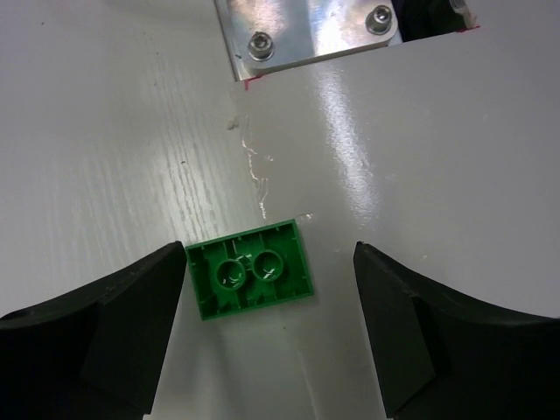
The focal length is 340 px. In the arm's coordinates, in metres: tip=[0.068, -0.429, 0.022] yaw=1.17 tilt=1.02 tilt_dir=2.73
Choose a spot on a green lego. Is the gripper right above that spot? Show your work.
Green lego: pixel (249, 280)
Where the gripper would land: (267, 253)
Error right in the picture ≈ -0.008 m
Error up in the picture ≈ -0.012 m
Picture right, in the arm's axes = (cos(yaw), sin(yaw)) = (cos(1.17), sin(1.17)) = (0.390, 0.921)
Picture up, in the arm's axes = (-sin(yaw), cos(yaw)) = (-0.921, 0.390)
Move = error right × picture right + error up × picture up = -0.008 × (0.390, 0.921) + (-0.012) × (-0.921, 0.390) = (0.008, -0.012) m
New position = tip + move = (0.068, -0.429) + (0.008, -0.012) = (0.076, -0.441) m
Distance to move = √(0.008² + (-0.012)²) = 0.014 m
Lined up (within 0.02 m)? 0.014 < 0.02, so yes
